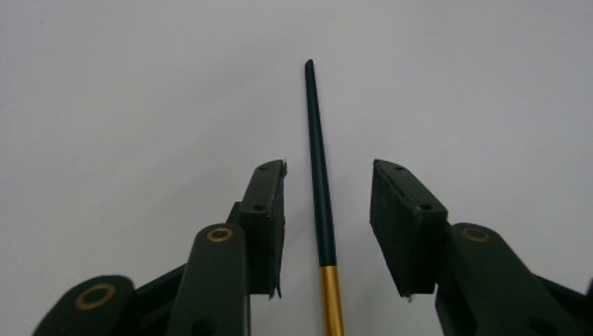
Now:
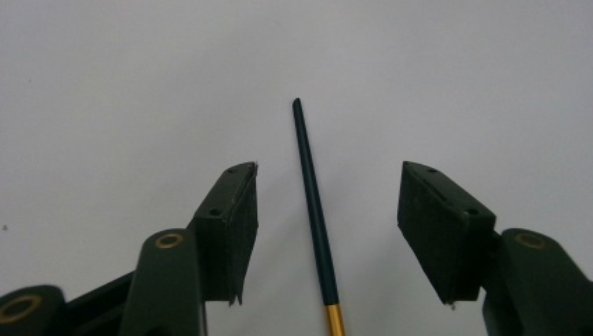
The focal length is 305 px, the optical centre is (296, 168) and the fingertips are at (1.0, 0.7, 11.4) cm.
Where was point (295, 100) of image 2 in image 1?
[308, 61]
